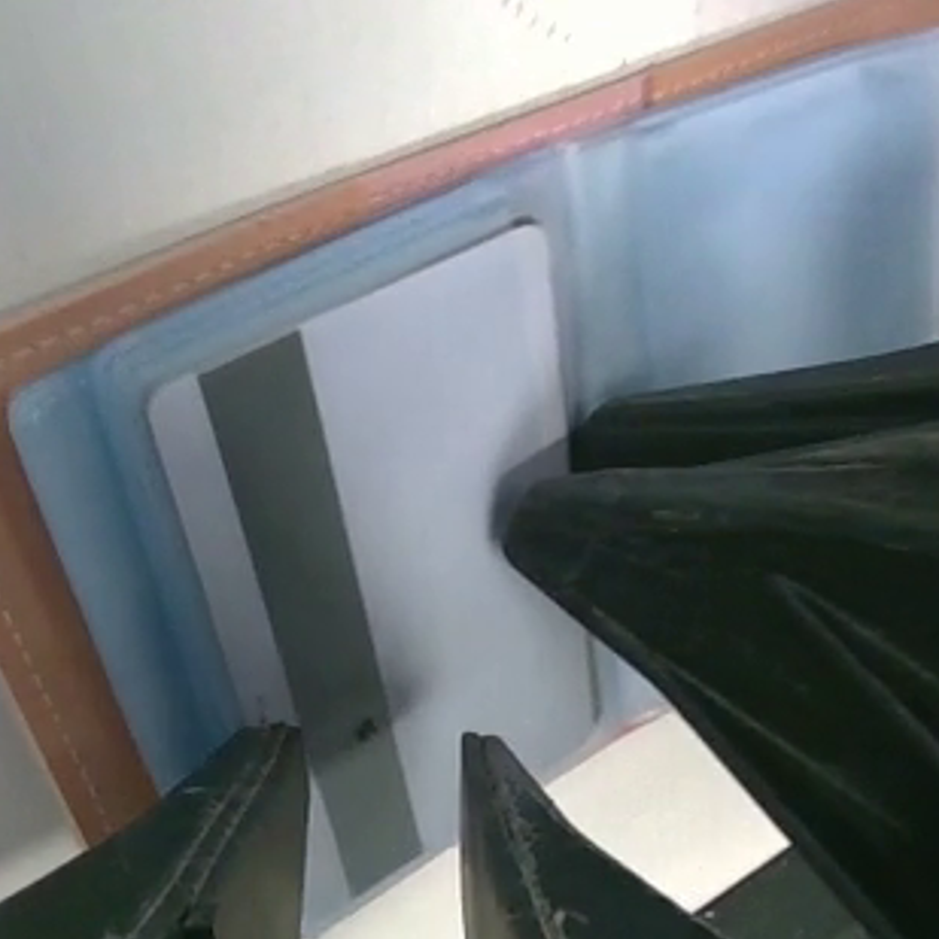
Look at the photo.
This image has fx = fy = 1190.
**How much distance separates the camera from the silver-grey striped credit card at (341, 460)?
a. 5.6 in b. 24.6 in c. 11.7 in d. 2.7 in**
a

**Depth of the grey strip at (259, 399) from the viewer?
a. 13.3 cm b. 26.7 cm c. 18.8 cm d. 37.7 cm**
a

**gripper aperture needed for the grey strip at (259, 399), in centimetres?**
1.3 cm

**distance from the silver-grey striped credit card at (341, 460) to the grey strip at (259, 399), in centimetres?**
1.4 cm

